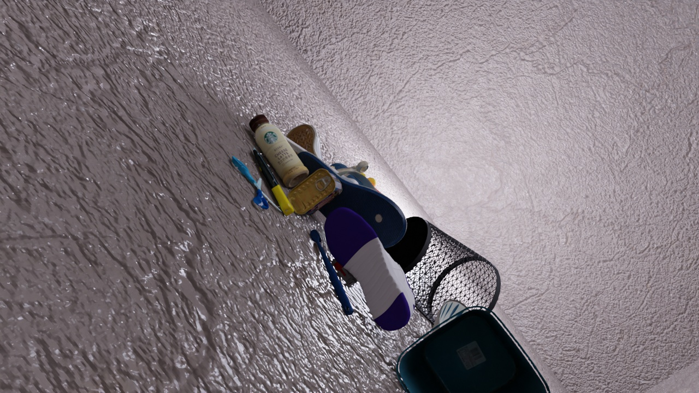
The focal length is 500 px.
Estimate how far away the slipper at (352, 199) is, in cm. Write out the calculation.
Edge pixels: (299, 159), (405, 219)
Physical size across the view ≈ 24.8 cm
Size in the image = √((405 - 299)² + (219 - 159)²) = 122 px
Distance from the camera = focal length · physical size / size in the image = 500 · 24.8 / 122 = 101.6 cm
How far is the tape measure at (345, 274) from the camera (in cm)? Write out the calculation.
Edge pixels: (331, 261), (353, 285)
Physical size across the view ≈ 6.2 cm
Size in the image = √((353 - 331)² + (285 - 261)²) = 33 px
Distance from the camera = focal length · physical size / size in the image = 500 · 6.2 / 33 = 93.9 cm
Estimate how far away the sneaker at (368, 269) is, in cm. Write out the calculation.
Edge pixels: (333, 210), (406, 325)
Physical size across the view ≈ 25.2 cm
Size in the image = √((406 - 333)² + (325 - 210)²) = 136 px
Distance from the camera = focal length · physical size / size in the image = 500 · 25.2 / 136 = 92.6 cm
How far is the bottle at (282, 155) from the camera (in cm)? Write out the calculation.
Edge pixels: (253, 117), (300, 182)
Physical size across the view ≈ 16.5 cm
Size in the image = √((300 - 253)² + (182 - 117)²) = 80 px
Distance from the camera = focal length · physical size / size in the image = 500 · 16.5 / 80 = 103.1 cm
